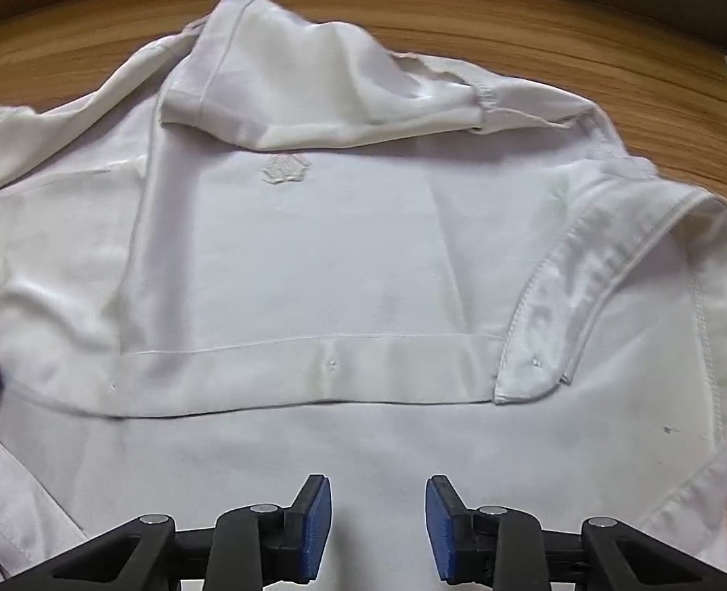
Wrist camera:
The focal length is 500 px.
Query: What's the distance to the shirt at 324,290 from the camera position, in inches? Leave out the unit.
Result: 9
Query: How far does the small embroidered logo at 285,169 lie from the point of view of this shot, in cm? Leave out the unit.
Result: 26
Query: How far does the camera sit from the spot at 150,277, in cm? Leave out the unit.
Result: 23
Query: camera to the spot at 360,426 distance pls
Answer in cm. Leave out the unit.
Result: 20
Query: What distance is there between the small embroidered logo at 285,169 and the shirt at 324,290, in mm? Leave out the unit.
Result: 76
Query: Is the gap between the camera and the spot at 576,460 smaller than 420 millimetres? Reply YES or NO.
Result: YES
